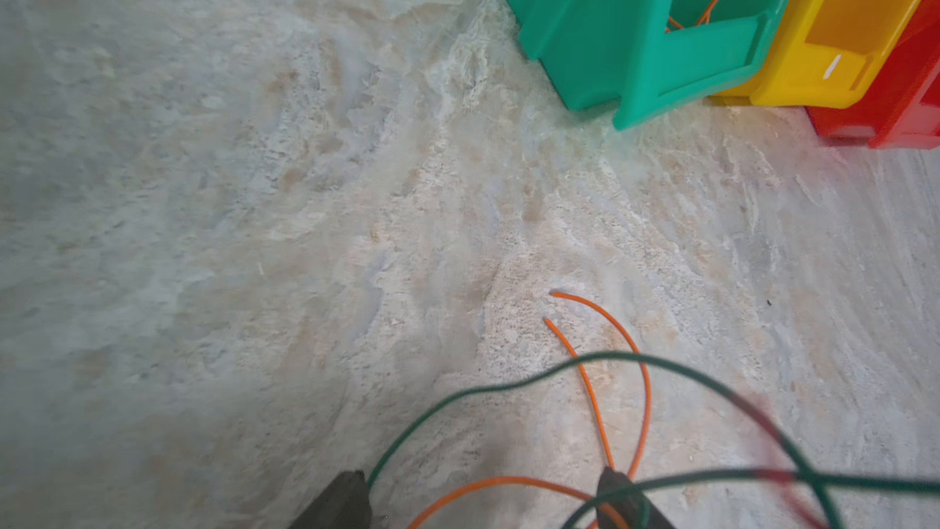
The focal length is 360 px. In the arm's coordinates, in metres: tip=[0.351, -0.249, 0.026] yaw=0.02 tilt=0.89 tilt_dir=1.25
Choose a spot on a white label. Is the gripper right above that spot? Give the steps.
White label: at (832, 66)
Where the gripper would land: (462, 477)
Error right in the image: about 0.203 m
Error up in the image: about 0.193 m
Image right, in the arm's axes = (cos(yaw), sin(yaw)) = (cos(0.02), sin(0.02)) = (1.000, 0.020)
Image up, in the arm's axes = (-sin(yaw), cos(yaw)) = (-0.020, 1.000)
Move = error right * image right + error up * image up = 0.203 * (1.000, 0.020) + 0.193 * (-0.020, 1.000) = (0.199, 0.197) m
Goal = tip + move = (0.351, -0.249) + (0.199, 0.197) = (0.550, -0.052) m
Length of the move = sqrt(0.199^2 + 0.197^2) = 0.280 m
Lined up (within 0.02 m)? 0.280 >= 0.02, so no
